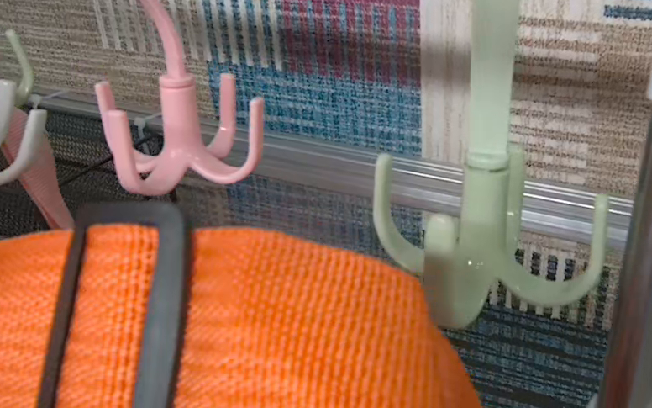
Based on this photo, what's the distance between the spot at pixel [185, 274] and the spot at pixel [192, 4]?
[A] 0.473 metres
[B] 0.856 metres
A
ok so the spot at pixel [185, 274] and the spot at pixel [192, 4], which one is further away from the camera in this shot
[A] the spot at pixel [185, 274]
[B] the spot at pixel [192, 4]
B
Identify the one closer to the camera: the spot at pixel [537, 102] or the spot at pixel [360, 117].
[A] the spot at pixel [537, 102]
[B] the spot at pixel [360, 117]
A
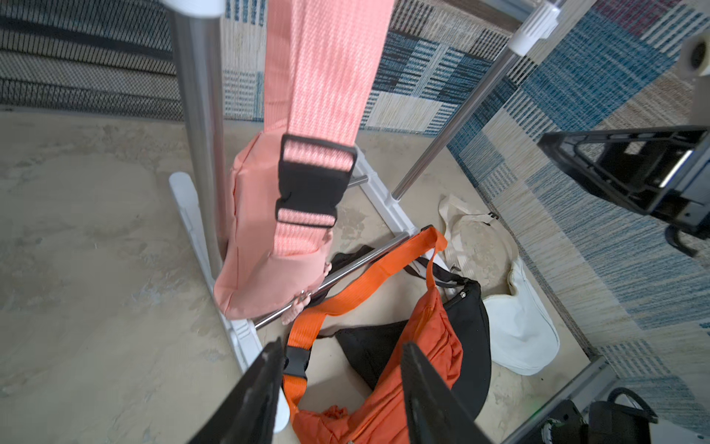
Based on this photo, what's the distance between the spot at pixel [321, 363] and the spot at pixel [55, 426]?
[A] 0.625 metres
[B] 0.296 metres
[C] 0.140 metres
B
